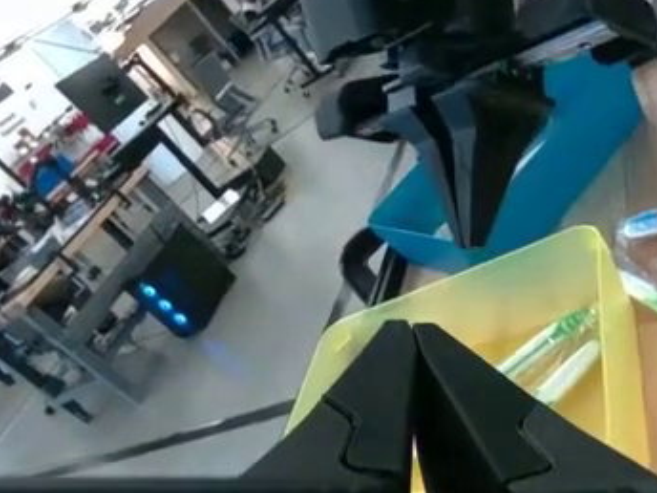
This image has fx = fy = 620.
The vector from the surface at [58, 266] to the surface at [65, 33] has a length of 2.37 metres.
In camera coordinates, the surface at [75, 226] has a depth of 3.55 metres.
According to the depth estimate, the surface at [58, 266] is 3.35 metres from the camera.
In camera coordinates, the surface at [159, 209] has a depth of 3.81 metres.
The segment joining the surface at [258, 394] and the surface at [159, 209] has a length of 1.66 metres.
